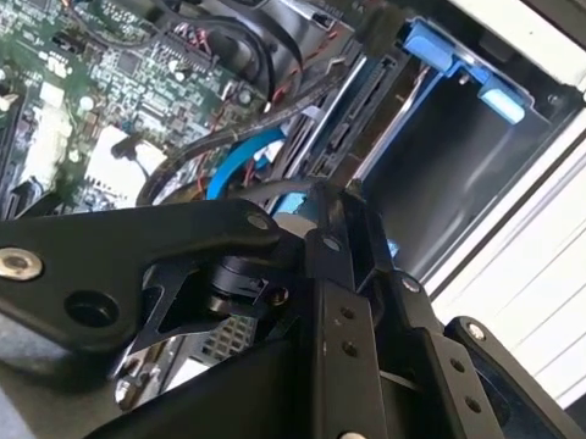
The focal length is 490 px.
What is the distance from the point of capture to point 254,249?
108mm

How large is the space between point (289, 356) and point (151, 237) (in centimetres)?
3.4

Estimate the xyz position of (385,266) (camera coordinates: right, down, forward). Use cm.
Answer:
(2.6, 1.3, 13.4)

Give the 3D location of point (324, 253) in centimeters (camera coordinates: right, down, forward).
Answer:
(0.8, 0.8, 11.7)

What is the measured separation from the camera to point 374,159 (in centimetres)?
19.0

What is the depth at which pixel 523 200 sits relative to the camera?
0.558ft

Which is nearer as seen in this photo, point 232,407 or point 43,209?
point 232,407

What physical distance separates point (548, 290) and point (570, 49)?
0.927 feet

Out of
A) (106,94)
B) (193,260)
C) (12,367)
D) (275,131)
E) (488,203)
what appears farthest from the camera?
(106,94)

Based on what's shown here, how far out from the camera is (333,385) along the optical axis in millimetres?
75

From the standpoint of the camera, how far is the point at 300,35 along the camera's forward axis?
0.298 meters

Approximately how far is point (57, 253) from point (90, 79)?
27.2 centimetres

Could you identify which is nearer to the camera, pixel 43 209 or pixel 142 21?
pixel 142 21

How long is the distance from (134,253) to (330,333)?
37mm

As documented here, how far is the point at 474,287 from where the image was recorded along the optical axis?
380mm

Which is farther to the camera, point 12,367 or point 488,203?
point 488,203

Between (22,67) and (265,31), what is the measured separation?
15.7cm

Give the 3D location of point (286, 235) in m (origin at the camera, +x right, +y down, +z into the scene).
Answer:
(-0.002, 0.004, 0.121)

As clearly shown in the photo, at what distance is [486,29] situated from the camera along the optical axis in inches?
6.00

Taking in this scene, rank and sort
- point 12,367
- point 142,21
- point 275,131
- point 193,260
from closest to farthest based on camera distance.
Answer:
point 12,367, point 193,260, point 275,131, point 142,21

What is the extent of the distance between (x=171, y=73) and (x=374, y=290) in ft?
0.761

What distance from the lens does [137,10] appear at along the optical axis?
0.299 metres

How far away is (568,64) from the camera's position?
144 millimetres
